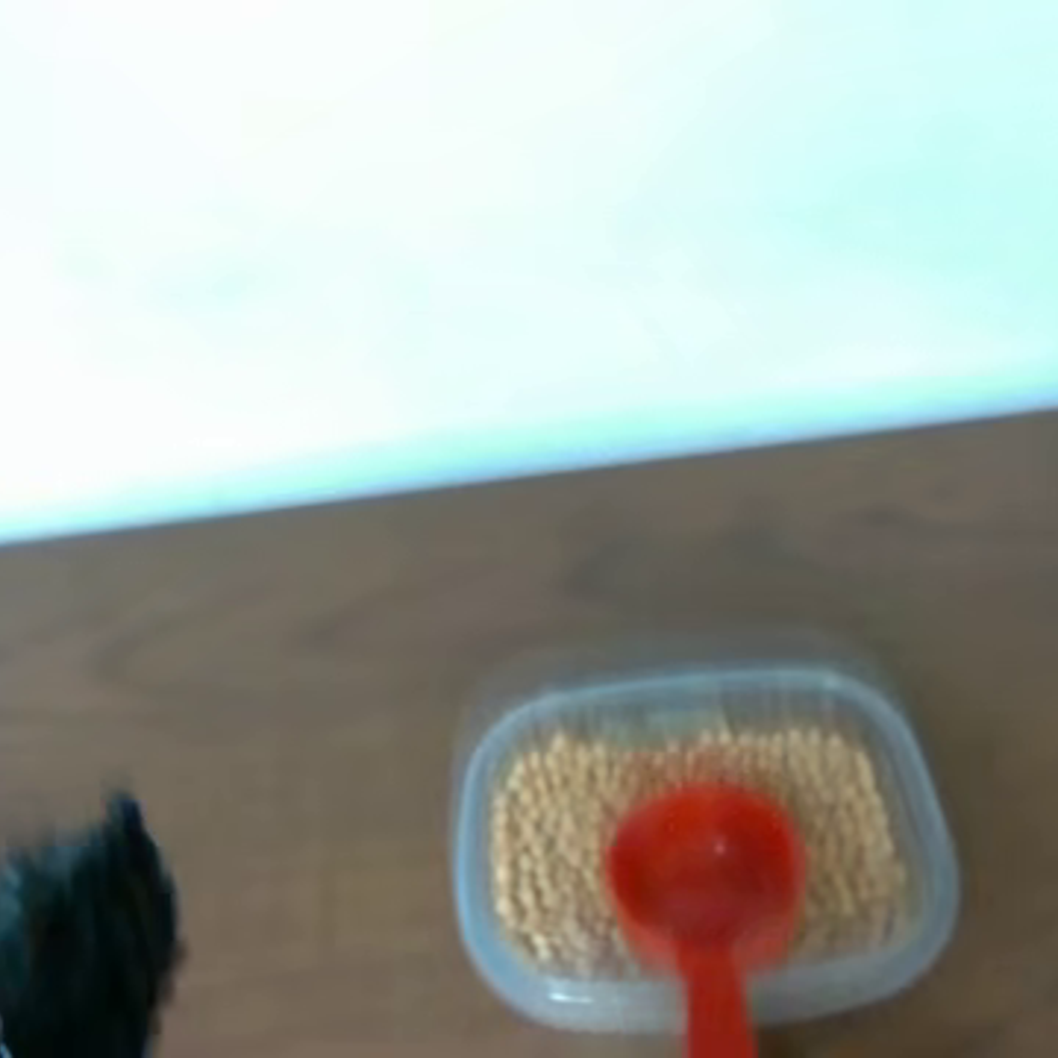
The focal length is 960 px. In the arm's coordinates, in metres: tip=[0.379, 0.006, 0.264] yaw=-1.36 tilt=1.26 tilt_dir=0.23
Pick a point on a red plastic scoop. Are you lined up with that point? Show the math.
Red plastic scoop: pixel (706, 868)
Spot straight below the gripper: below the picture
Error right in the picture ≈ 0.019 m
Error up in the picture ≈ 0.109 m
Picture right, in the arm's axes = (cos(yaw), sin(yaw)) = (cos(-1.36), sin(-1.36)) = (0.209, -0.978)
Picture up, in the arm's axes = (-sin(yaw), cos(yaw)) = (0.978, 0.209)
Move = error right × picture right + error up × picture up = 0.019 × (0.209, -0.978) + 0.109 × (0.978, 0.209) = (0.111, 0.004) m
New position = tip + move = (0.379, 0.006) + (0.111, 0.004) = (0.490, 0.010) m
Length of the move = √(0.111² + 0.004²) = 0.111 m
Lined up (within 0.02 m)? 0.111 ≥ 0.02, so no
